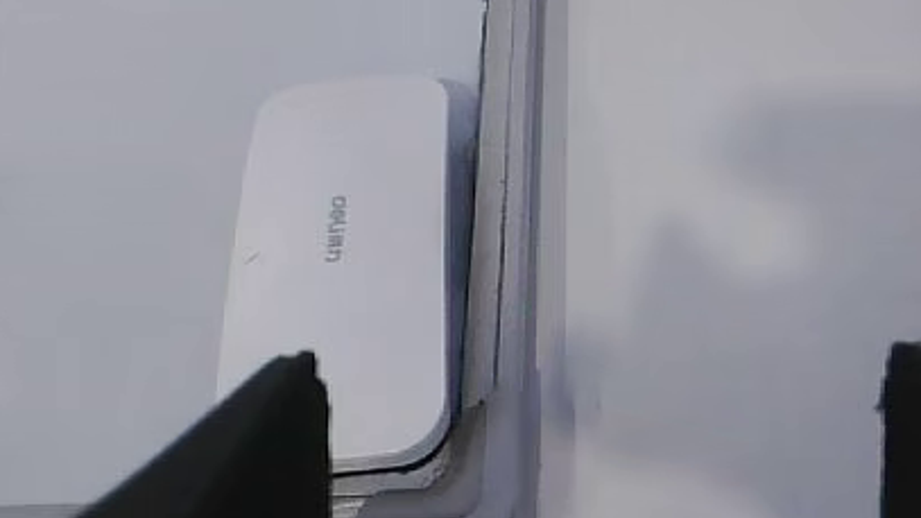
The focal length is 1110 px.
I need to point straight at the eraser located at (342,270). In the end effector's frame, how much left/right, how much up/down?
Left 71 mm, down 82 mm
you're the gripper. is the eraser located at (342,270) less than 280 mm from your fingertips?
Yes
